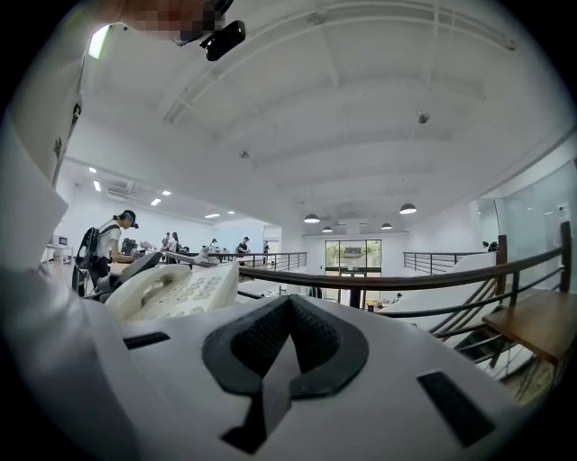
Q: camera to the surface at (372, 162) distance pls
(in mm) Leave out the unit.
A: 3389
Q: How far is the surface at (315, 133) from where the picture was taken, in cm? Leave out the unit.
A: 271.1
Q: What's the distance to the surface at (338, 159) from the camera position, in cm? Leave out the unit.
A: 351.0
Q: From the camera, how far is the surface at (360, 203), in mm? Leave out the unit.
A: 5664
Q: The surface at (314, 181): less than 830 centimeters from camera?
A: Yes
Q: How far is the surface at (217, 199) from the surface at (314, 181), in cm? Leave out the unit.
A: 317.2
